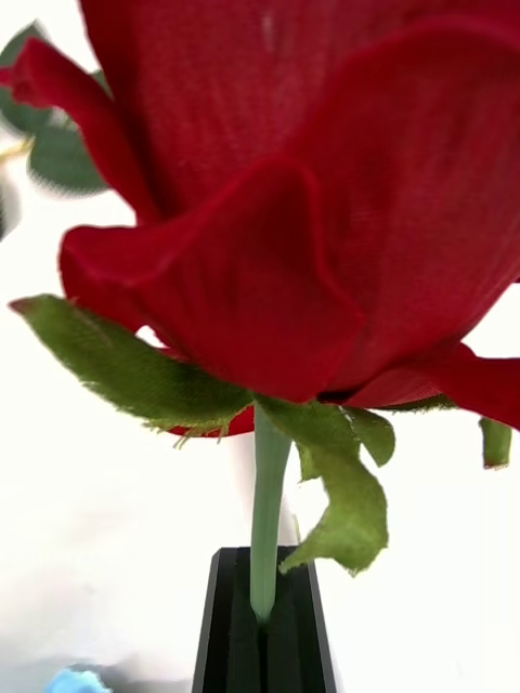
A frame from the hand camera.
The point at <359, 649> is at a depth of twenty-five centimetres.
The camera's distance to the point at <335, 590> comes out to twenty-four centimetres.
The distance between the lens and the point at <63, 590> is twenty-five centimetres.
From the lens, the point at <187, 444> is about twenty-five centimetres away.
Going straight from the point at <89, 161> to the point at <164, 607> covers twenty-six centimetres.
